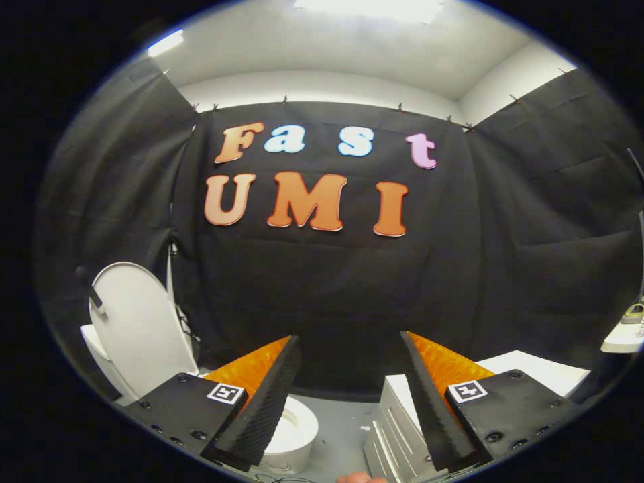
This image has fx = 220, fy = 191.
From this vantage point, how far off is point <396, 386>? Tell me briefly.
Around 522 millimeters.
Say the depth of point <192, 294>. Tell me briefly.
Maybe 1319 millimeters.
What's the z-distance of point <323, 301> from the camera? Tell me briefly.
I'd estimate 1166 millimeters.
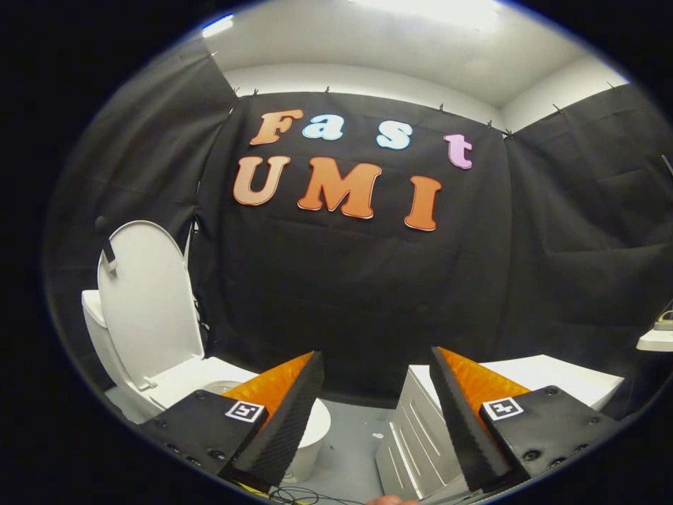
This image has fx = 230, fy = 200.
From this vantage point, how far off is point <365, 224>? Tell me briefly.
Around 1205 millimeters.
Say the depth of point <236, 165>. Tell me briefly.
Maybe 1339 millimeters.
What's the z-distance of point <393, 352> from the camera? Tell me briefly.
I'd estimate 1192 millimeters.
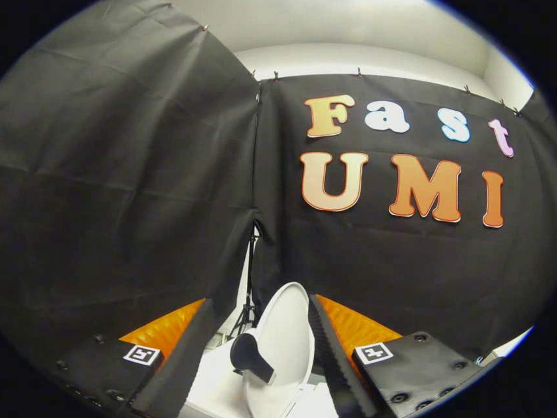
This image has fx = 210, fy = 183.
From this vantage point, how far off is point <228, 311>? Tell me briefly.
Around 1102 millimeters.
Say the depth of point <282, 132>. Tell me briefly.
Maybe 1336 millimeters.
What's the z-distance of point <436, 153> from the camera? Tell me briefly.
I'd estimate 884 millimeters.
